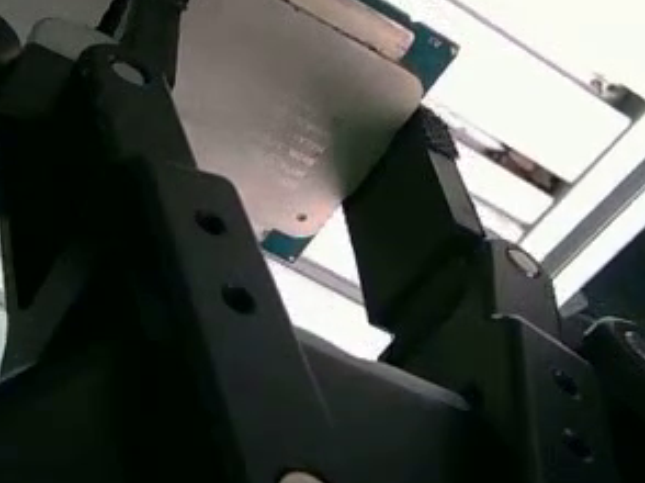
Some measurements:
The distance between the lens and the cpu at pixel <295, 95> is 5.7 inches.
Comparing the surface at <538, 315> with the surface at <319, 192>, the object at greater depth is the surface at <319, 192>.
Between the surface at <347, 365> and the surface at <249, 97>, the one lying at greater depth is the surface at <249, 97>.
